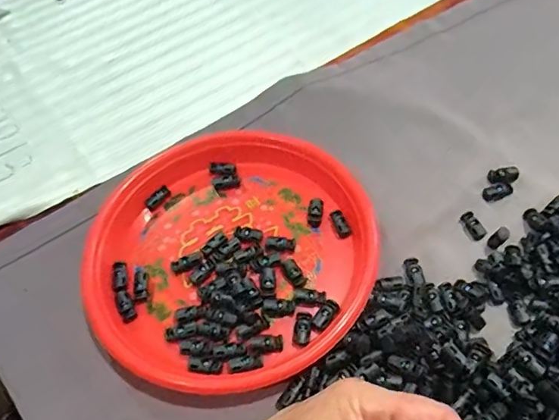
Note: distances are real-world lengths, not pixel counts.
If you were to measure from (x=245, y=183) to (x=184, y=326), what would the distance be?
0.532 feet

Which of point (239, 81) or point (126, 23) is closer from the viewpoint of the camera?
point (239, 81)

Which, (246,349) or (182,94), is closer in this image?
(246,349)

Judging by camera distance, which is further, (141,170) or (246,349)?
(141,170)

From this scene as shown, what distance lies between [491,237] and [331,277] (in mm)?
150

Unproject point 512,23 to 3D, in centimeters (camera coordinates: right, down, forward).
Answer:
(30.0, -23.8, 61.6)

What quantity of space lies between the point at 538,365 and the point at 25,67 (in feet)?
2.221

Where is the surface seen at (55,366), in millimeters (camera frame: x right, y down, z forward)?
(-242, 170, 528)

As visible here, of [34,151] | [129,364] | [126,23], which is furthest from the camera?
[126,23]

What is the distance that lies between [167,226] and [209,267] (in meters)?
0.067

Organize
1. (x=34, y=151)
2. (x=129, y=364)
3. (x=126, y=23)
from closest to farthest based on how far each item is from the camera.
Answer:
(x=129, y=364) → (x=34, y=151) → (x=126, y=23)

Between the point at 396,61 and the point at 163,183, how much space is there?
31.2 centimetres

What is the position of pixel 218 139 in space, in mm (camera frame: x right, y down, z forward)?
(-61, -70, 496)

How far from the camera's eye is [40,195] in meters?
0.515

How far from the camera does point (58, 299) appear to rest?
0.514 m

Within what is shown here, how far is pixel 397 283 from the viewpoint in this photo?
41.6 cm

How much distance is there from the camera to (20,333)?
0.506 meters

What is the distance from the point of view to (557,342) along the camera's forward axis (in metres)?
0.356

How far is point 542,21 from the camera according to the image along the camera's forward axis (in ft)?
2.023

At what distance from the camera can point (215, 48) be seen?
2.074ft

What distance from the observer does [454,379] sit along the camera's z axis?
0.349 m

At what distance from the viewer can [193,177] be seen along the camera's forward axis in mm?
512

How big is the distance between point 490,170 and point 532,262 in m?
0.106
